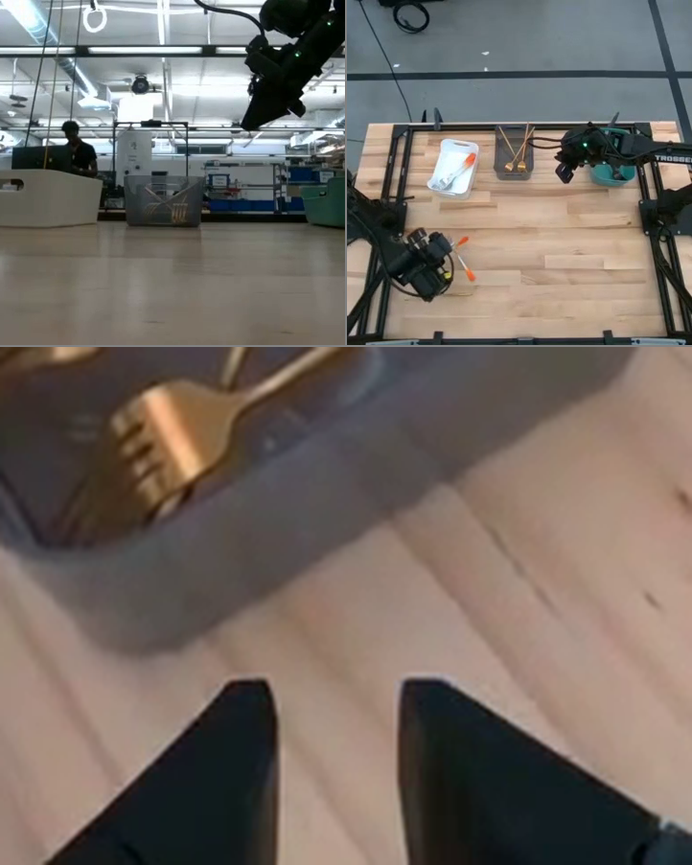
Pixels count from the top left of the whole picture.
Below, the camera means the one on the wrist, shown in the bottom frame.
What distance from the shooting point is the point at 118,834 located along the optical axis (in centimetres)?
7.3

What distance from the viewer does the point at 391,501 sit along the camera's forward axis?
0.951 ft

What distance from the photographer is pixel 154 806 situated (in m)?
0.077

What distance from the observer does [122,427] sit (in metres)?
0.275

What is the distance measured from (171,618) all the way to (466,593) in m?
0.076

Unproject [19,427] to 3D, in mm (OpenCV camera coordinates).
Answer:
(-89, -49, 304)

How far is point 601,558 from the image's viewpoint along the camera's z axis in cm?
29.9

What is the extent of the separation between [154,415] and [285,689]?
0.074 metres

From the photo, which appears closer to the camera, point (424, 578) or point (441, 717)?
point (441, 717)

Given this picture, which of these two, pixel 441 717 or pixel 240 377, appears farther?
pixel 240 377

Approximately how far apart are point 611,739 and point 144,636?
0.114 meters

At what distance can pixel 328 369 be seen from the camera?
0.278 meters

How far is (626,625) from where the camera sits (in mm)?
293

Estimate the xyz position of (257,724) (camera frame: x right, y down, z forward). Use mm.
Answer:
(-7, 10, 95)

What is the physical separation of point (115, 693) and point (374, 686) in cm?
6.4

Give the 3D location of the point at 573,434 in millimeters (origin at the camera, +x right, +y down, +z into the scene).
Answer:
(60, -46, 312)

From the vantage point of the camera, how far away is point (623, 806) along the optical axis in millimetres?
82

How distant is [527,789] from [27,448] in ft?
0.805

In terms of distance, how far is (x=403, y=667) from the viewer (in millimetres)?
287

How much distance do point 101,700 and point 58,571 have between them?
0.070 m
